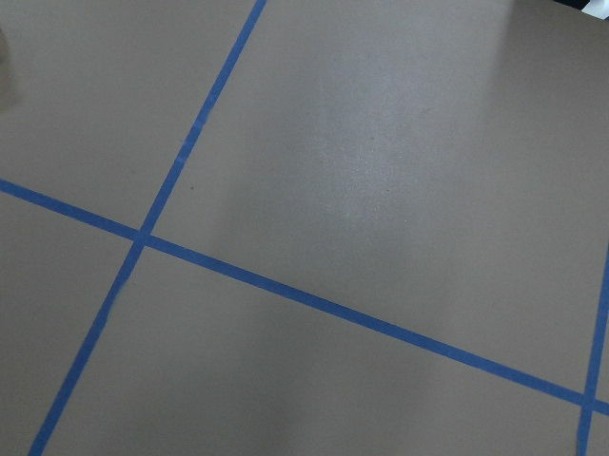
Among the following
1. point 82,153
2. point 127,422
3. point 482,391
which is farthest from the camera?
point 82,153

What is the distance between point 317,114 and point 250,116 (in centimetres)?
6.3

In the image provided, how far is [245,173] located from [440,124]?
0.19 meters

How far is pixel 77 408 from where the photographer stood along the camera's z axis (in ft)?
1.10

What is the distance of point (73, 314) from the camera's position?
35.3cm

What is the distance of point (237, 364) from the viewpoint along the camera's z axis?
13.91 inches

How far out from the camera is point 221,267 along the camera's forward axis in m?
0.37

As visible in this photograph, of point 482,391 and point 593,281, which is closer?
point 482,391

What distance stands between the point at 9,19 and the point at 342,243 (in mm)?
387

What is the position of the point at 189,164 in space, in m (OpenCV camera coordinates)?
(-0.104, -0.056, 0.397)

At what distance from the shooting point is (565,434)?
1.174 feet

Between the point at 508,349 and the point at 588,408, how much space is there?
0.263 ft

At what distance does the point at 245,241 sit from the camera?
38.1 cm

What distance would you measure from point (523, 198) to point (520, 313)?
10.9 cm

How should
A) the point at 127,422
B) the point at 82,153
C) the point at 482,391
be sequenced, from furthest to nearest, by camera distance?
the point at 82,153
the point at 482,391
the point at 127,422

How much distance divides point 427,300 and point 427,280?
0.02m

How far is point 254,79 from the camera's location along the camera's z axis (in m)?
0.43

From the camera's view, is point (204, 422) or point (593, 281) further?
point (593, 281)

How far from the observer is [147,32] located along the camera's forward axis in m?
0.43

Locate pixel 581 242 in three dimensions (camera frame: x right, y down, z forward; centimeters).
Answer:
(25.4, 1.5, 40.5)

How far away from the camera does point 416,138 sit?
421 millimetres

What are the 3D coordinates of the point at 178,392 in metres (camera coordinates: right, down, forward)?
(-0.099, 0.130, 0.344)

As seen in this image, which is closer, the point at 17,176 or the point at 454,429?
the point at 454,429
